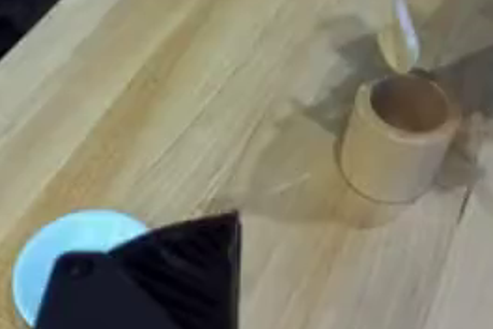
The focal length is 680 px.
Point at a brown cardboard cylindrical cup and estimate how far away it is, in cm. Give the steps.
Location: (381, 157)
Edges: (377, 198), (418, 76)
Apparent span = sqrt((418 - 377)^2 + (198 - 76)^2) = 129 px
True span ≈ 7.5 cm
Depth = focal length * true span / apparent span = 680 * 7.5 / 129 = 39.5 cm
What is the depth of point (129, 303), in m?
0.14
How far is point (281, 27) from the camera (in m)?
0.50
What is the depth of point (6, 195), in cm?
39.9
